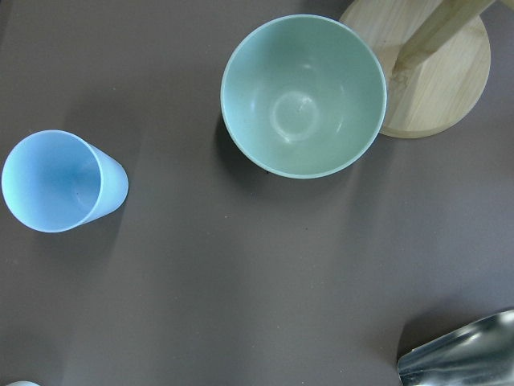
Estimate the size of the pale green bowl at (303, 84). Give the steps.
Real span ~ 13.3 cm
Edges: (245, 39), (361, 155)
Span in pixels = sqrt((361 - 245)**2 + (155 - 39)**2) = 164 px
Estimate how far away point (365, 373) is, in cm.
35.0
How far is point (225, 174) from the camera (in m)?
0.358
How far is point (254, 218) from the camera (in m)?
0.356
